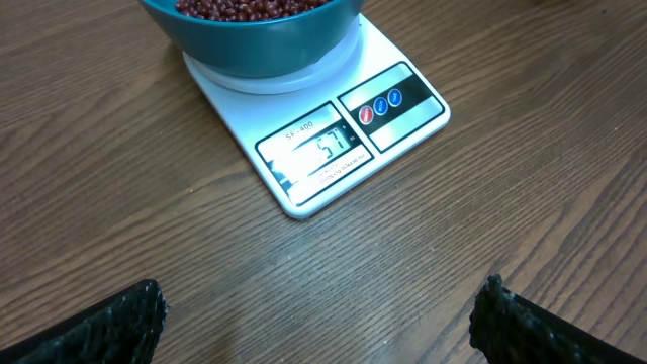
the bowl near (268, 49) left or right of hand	left
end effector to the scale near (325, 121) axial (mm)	167
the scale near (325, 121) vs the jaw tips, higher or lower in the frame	higher
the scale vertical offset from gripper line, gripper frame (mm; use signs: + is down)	-6
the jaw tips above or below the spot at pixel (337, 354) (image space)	above
